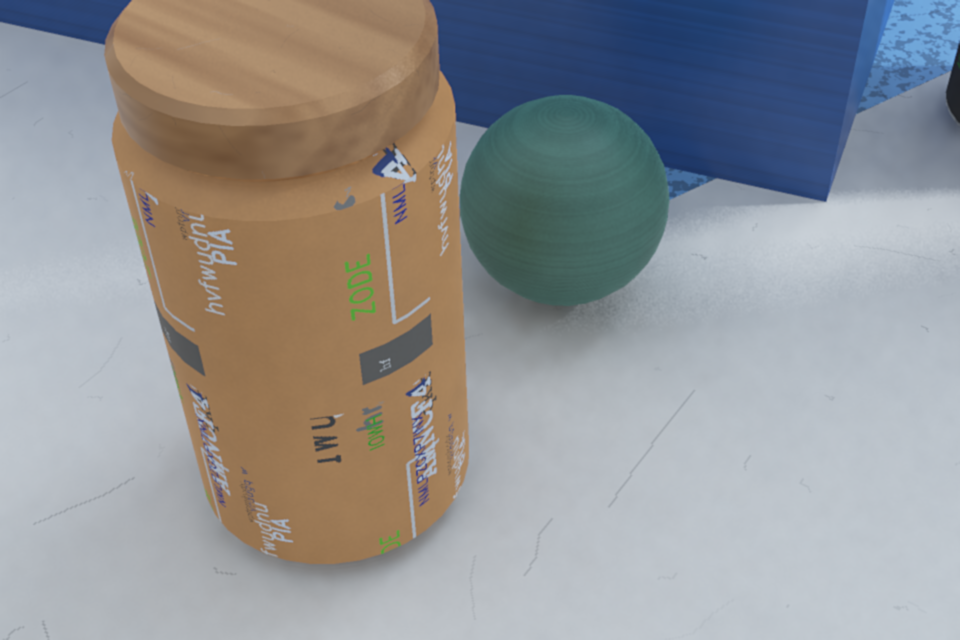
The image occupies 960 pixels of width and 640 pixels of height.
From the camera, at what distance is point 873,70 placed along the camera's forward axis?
0.441 metres

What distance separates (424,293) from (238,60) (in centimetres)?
5.8

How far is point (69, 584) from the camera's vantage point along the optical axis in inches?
11.58

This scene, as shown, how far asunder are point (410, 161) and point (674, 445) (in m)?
0.125

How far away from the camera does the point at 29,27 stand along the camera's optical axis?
47.4 centimetres

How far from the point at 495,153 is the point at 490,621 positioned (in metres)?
0.119

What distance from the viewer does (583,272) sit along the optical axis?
328 mm

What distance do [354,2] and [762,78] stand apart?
172 mm

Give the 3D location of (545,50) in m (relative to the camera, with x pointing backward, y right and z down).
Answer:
(-0.392, 0.020, -0.083)

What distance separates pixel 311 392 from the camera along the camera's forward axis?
0.822 feet

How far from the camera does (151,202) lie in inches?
8.98

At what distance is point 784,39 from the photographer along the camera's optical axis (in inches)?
14.14

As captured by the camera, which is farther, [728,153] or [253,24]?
[728,153]

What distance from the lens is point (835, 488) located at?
30.9 cm

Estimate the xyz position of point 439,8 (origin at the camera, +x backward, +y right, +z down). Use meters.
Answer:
(-0.397, -0.013, -0.097)

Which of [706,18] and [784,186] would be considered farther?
[784,186]

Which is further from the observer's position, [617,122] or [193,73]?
[617,122]
